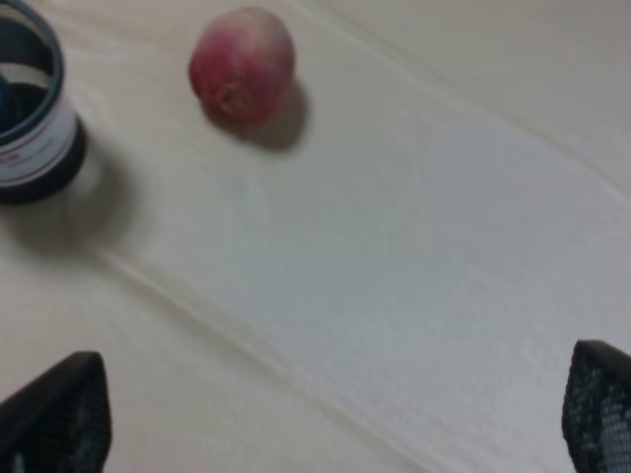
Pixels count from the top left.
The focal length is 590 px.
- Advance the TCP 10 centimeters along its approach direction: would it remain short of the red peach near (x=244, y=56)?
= Yep.
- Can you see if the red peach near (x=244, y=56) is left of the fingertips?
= Yep.
